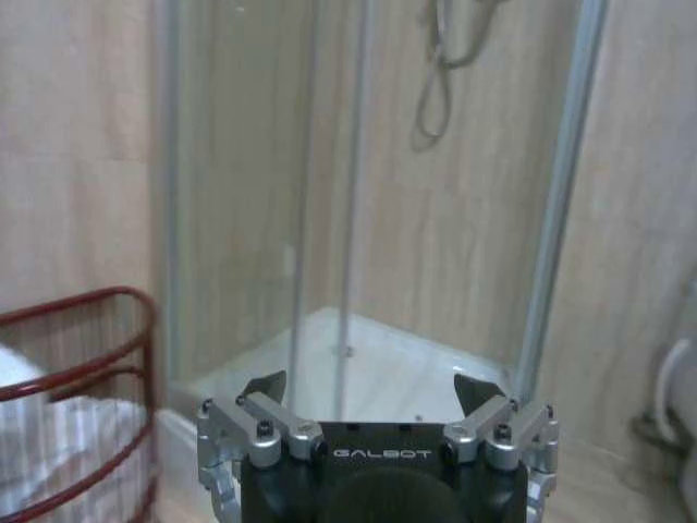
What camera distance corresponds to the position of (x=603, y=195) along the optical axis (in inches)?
45.44

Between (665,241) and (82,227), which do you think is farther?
(665,241)

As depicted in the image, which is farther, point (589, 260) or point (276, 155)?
point (589, 260)

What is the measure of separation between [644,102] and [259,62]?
1164 millimetres

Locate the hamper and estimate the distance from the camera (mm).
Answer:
(77,326), 722 mm

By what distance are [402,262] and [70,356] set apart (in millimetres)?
1056

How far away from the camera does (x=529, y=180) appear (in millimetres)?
1231

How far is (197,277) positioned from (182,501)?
0.412 m

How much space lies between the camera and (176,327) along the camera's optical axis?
0.860m

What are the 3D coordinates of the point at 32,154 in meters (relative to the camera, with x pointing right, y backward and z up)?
(-0.579, -0.626, 0.152)

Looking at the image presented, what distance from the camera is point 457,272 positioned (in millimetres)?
1340

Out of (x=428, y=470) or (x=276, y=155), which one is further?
(x=276, y=155)

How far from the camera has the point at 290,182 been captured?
69.7 centimetres

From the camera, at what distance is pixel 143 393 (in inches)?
27.06

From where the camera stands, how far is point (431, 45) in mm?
1333

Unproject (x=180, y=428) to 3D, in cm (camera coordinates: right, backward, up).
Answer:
(-42.1, -84.2, -28.9)

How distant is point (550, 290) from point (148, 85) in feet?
3.327

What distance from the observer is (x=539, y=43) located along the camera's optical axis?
120.3cm
